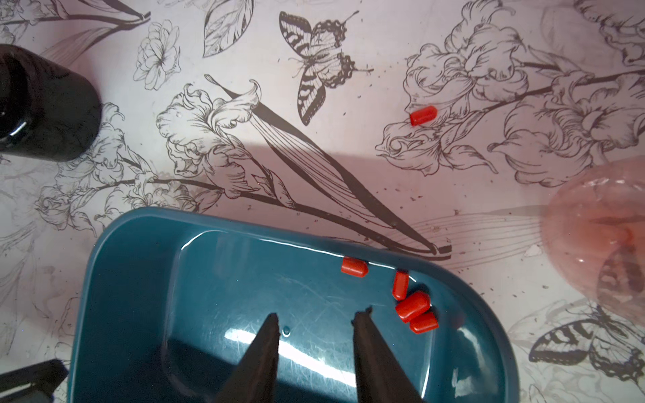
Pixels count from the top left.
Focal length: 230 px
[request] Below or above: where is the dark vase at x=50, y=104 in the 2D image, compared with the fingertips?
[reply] Above
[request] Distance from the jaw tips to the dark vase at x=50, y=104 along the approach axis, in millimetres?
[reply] 149 mm
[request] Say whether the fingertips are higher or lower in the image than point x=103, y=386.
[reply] Higher
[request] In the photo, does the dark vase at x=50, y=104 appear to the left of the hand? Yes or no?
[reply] Yes
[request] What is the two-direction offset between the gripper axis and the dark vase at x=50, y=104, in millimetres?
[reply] Left by 237 mm; up by 67 mm
